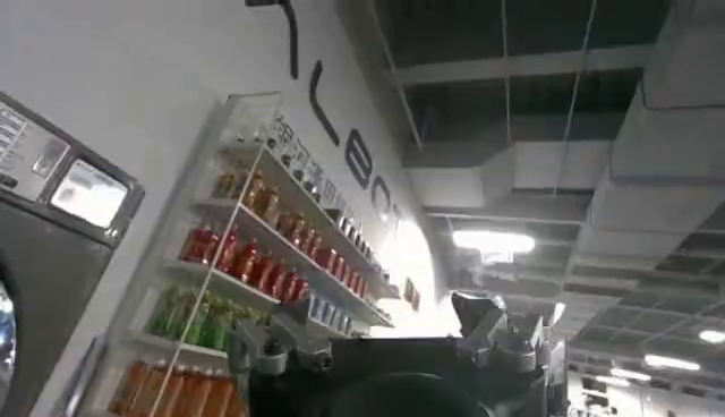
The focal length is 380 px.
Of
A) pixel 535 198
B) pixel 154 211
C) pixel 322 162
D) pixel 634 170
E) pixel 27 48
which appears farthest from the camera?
pixel 535 198

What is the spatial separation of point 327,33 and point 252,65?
1.12m

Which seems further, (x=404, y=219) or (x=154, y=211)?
(x=404, y=219)

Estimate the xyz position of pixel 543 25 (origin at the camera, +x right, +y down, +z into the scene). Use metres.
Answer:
(1.786, -1.926, 3.763)

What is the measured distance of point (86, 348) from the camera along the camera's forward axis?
1569 millimetres

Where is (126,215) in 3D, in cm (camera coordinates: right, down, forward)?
(-47.6, -0.1, 73.7)

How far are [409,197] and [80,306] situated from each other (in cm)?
541.3

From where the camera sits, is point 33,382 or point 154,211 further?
point 154,211

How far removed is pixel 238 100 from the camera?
218.4 cm

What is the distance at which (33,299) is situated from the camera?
592 mm

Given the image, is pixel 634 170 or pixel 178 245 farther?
pixel 634 170

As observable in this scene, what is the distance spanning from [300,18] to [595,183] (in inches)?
197.87

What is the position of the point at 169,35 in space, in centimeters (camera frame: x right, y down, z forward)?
(-97.0, -88.5, 182.5)

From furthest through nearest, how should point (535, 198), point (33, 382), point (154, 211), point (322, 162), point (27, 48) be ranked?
point (535, 198), point (322, 162), point (154, 211), point (27, 48), point (33, 382)

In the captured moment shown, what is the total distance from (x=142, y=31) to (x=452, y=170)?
14.156 feet

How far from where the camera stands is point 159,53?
70.19 inches

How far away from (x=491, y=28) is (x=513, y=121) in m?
1.68

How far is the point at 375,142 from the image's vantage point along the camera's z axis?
14.578 ft

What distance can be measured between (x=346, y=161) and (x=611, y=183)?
375.7 centimetres

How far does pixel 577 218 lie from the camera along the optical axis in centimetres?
621.2

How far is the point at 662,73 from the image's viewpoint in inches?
135.80

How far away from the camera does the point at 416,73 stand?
13.869ft

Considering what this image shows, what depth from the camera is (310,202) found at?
2.47 metres
